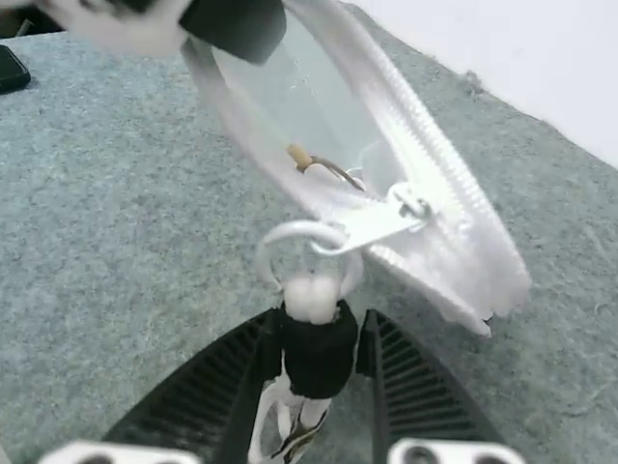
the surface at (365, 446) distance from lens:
0.199 meters
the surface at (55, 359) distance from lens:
0.213 meters
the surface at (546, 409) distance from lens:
0.217 meters
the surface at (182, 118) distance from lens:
0.340 meters
